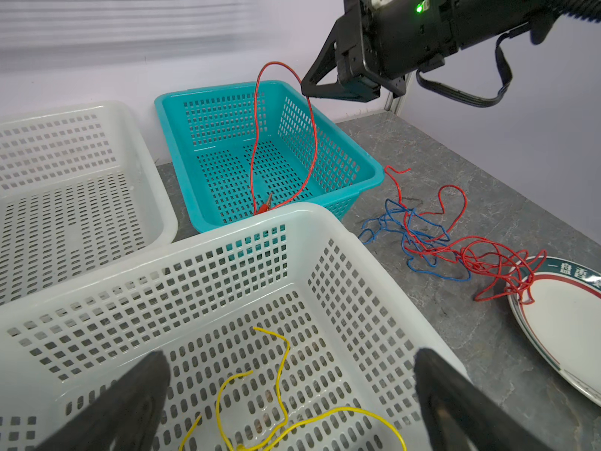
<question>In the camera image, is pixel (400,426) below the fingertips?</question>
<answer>Yes.</answer>
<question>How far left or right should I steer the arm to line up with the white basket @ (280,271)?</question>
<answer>Left 0.4 cm.</answer>
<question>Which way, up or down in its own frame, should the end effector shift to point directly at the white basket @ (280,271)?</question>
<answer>Down.</answer>
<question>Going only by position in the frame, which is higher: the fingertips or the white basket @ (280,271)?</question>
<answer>The white basket @ (280,271).</answer>
